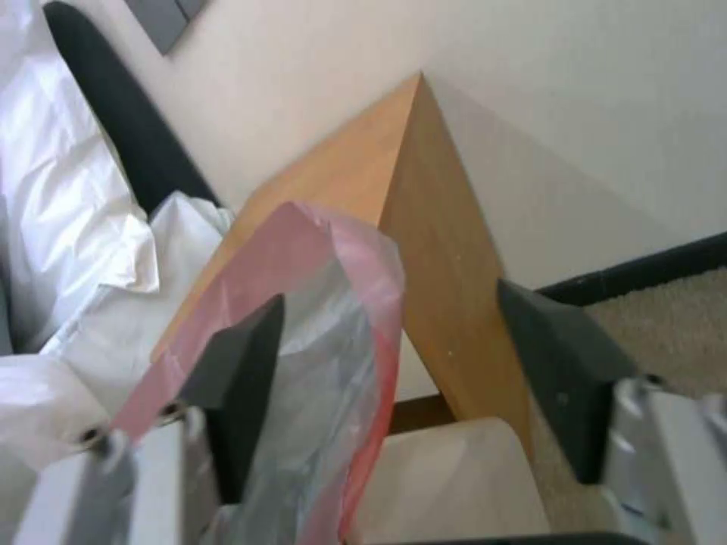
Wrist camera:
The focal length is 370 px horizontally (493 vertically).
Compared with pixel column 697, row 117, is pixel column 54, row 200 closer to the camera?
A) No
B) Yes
A)
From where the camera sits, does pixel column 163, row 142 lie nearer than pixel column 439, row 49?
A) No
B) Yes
A)
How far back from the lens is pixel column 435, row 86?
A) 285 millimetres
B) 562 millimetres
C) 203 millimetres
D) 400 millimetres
B)
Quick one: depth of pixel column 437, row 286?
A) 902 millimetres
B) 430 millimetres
B)
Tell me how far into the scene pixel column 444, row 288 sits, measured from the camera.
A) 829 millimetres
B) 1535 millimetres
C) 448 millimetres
C)
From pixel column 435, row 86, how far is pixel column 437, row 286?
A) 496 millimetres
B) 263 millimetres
B)
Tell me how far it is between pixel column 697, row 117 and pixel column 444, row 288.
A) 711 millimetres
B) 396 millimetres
B)
